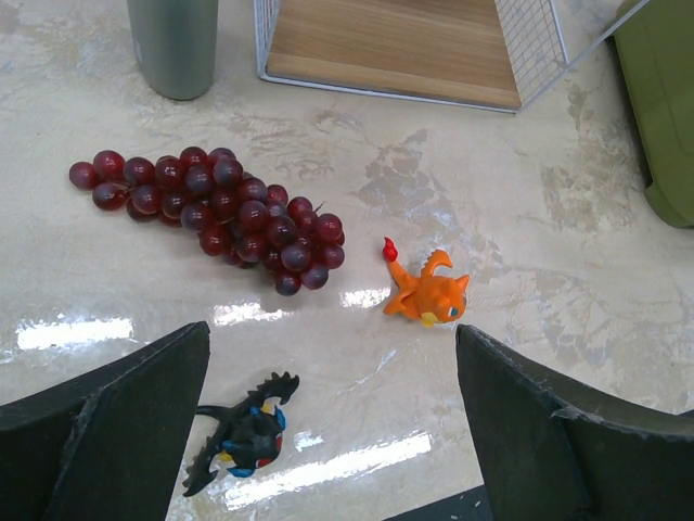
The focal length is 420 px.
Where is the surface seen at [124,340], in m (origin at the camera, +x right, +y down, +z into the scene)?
(-0.161, 0.053, 0.293)

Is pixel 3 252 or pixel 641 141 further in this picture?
pixel 641 141

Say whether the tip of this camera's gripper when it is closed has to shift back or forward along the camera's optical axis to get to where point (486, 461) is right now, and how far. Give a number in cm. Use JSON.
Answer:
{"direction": "back", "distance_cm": 3.3}

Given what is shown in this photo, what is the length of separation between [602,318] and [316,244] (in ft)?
1.108

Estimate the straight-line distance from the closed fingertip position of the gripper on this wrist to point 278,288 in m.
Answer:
0.160

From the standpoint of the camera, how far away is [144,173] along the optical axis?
0.291 metres

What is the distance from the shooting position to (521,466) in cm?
9.3

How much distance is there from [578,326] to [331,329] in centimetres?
26.9

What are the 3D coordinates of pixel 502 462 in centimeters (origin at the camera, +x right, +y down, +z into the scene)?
(3.7, 4.9, 10.3)

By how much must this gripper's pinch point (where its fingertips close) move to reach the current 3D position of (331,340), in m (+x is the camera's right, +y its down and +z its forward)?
(-0.010, 0.038, 0.196)

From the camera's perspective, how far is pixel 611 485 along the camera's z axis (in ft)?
0.202

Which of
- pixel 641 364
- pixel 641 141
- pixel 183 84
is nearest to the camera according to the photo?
pixel 183 84

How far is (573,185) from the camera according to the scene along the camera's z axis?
1.623 feet

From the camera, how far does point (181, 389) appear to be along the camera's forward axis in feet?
0.399

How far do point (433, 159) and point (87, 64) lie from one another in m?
0.316

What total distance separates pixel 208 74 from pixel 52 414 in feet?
1.103

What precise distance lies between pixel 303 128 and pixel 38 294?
245mm

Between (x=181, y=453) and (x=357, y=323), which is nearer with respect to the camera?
(x=181, y=453)

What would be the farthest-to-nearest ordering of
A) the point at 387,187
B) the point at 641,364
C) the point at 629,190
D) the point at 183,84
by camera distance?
the point at 629,190 → the point at 641,364 → the point at 387,187 → the point at 183,84

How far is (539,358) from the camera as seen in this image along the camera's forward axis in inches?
16.15

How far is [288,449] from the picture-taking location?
31.1 centimetres

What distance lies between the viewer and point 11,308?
0.904 feet

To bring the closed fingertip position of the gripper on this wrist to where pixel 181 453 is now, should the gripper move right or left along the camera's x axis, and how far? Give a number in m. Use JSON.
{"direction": "left", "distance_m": 0.042}

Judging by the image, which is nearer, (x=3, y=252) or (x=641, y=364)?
(x=3, y=252)

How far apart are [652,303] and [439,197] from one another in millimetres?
292

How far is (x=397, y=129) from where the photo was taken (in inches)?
16.79

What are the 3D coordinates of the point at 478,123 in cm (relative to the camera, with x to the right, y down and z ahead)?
(13.9, -15.7, 46.9)
